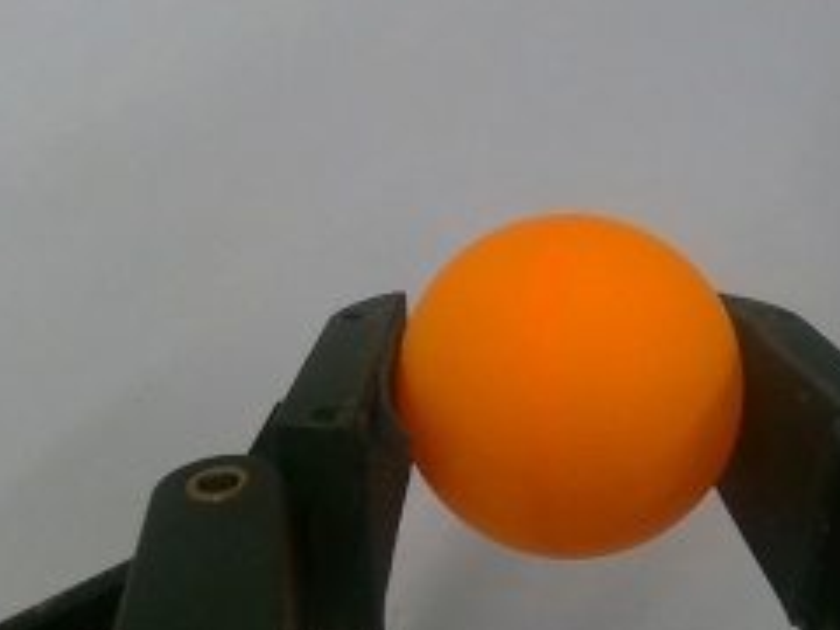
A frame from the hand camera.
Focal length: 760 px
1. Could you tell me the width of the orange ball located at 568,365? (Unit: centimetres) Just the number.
4.1
